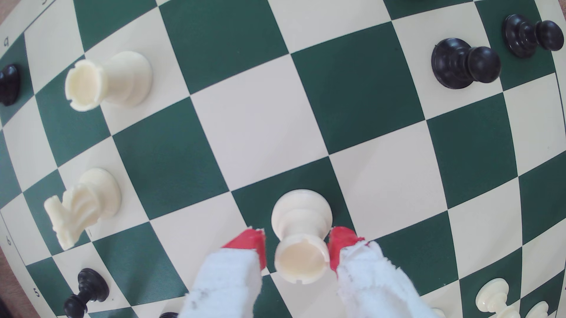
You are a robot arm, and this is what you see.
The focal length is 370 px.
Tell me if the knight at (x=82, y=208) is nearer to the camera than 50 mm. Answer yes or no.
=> No.
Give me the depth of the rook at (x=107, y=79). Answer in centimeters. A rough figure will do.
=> Close to 9 cm.
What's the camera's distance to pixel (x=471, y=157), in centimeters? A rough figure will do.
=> It's 13 cm away.
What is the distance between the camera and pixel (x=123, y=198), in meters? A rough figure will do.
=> About 0.13 m from the camera.
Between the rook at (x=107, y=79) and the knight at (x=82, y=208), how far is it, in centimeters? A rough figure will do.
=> Best guess: 5 cm.
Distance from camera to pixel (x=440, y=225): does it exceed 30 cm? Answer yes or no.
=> No.
